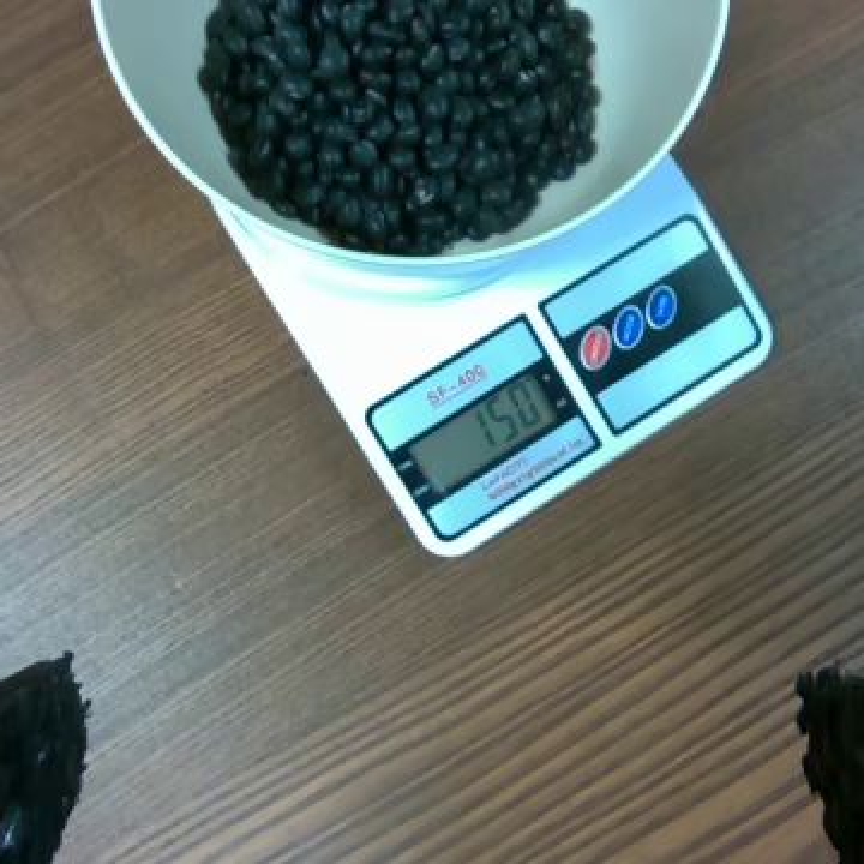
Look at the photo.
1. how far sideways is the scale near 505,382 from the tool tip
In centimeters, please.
1.5 cm to the right
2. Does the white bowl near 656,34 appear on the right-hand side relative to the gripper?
yes
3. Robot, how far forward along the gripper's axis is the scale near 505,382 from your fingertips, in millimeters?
187 mm
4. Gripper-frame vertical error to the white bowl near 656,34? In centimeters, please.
7.8 cm up
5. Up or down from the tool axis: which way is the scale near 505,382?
down
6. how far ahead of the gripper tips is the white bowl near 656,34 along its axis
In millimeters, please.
196 mm
